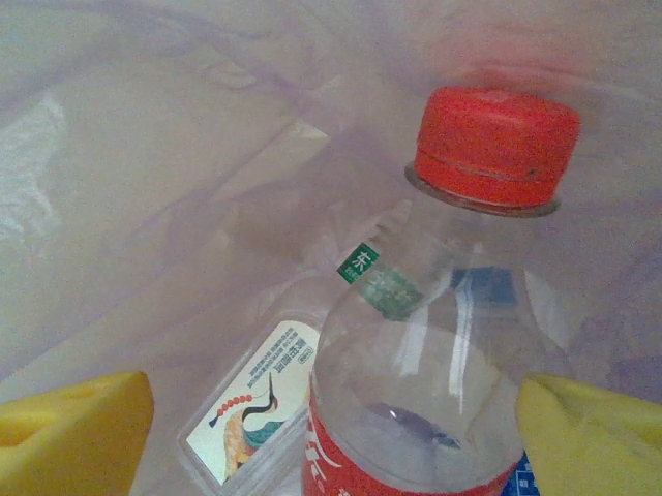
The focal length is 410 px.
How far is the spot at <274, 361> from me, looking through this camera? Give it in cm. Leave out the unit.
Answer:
18.0
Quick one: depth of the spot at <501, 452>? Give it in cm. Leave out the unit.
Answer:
10.6
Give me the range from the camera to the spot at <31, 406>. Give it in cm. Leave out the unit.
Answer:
7.3
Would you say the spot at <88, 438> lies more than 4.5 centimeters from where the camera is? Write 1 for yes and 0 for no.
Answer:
1
